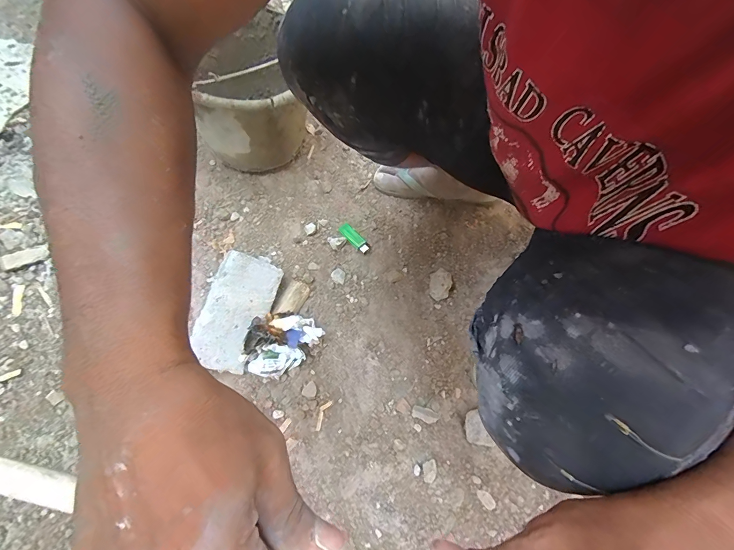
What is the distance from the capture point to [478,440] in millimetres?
559

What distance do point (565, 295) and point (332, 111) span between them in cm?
30.3

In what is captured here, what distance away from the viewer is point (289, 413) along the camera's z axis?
57.7cm

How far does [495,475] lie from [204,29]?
2.138 feet

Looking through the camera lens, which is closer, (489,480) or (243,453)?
(243,453)

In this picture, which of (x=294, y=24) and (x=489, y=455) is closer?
(x=294, y=24)

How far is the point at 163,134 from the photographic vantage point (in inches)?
7.77

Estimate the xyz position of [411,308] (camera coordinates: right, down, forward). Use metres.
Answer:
(0.083, 0.062, 0.632)

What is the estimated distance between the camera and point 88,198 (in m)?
0.170

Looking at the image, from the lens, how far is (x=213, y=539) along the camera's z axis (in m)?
0.134

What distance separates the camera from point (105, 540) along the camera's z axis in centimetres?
14.0

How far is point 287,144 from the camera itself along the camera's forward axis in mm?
727

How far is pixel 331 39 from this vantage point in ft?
1.093

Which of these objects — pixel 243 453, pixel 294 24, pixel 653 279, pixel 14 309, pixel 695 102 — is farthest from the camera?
pixel 14 309

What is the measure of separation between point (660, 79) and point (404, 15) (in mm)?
249

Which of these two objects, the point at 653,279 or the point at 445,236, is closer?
the point at 653,279

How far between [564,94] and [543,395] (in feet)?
0.629

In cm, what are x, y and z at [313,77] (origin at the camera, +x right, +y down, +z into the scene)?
(-5.4, -20.1, 34.9)

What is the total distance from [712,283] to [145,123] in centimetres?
34.7

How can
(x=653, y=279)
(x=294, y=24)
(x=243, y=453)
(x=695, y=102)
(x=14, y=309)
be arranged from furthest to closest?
(x=14, y=309) → (x=294, y=24) → (x=653, y=279) → (x=695, y=102) → (x=243, y=453)

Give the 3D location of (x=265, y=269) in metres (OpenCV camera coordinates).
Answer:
(-0.183, -0.010, 0.620)

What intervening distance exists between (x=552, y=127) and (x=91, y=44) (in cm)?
29.5

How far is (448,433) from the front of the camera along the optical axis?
0.569 m
